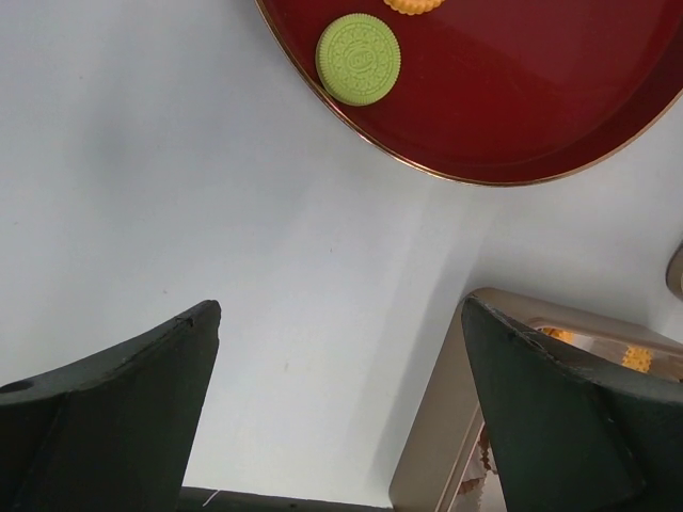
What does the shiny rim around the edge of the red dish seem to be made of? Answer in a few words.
Gold-coloured metal or a metallic coating
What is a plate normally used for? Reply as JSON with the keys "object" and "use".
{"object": "plate", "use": "holding or serving food"}
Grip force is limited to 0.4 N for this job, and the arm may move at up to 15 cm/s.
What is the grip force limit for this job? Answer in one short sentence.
The grip force limit is 0.4 N.
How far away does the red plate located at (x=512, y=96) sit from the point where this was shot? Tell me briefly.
Depth: 24.6cm.
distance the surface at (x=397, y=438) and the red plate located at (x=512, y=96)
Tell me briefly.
Roughly 23.8cm.
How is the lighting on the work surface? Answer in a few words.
Soft, with faint shadows
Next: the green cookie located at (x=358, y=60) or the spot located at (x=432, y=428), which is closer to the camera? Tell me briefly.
Looks like the green cookie.
